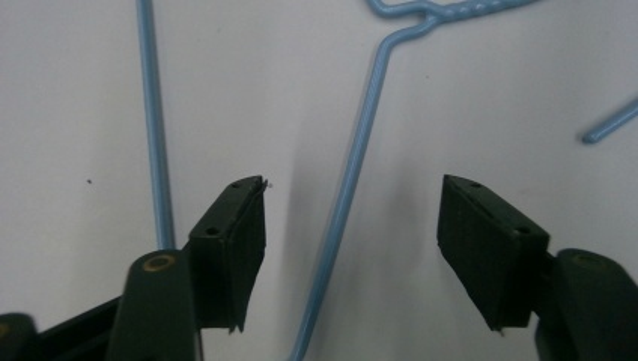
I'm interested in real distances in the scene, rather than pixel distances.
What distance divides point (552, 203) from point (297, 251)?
0.300 feet

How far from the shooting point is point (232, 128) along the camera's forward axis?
13.3 centimetres

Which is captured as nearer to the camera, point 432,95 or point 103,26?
point 432,95

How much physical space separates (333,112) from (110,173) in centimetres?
10.1

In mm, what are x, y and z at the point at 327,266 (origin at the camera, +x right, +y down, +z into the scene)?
(3, 33, 124)

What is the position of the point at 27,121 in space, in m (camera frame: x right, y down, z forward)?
(-0.136, -0.028, 0.151)

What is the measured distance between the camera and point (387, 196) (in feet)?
0.396

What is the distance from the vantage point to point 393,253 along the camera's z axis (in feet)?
0.393

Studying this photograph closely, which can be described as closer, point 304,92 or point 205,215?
point 205,215

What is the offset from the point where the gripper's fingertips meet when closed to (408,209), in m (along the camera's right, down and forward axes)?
(0.023, 0.003, 0.006)

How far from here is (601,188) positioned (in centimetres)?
10.7

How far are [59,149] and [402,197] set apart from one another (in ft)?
0.502

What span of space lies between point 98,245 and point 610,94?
8.06 inches

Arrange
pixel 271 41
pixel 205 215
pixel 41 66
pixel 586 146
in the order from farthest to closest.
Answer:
pixel 41 66 → pixel 271 41 → pixel 586 146 → pixel 205 215

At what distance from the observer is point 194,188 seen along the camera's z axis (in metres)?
0.135

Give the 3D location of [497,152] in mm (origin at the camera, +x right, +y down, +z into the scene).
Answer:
(62, -10, 114)

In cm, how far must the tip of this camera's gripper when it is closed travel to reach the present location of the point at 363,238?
1.8

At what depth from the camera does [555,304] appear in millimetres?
61

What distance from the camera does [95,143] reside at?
0.473 ft

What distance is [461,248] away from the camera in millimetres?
85

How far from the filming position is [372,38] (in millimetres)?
123

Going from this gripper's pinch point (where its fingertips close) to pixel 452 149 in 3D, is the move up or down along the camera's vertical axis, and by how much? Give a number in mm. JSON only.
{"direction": "up", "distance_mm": 19}

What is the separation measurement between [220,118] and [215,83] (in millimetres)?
15

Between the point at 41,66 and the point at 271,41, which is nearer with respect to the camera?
the point at 271,41

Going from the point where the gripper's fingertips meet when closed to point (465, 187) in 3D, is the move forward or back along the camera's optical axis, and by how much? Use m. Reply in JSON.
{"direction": "back", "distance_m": 0.027}

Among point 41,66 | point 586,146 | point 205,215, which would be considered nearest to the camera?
point 205,215

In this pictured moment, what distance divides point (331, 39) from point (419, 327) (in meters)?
0.112
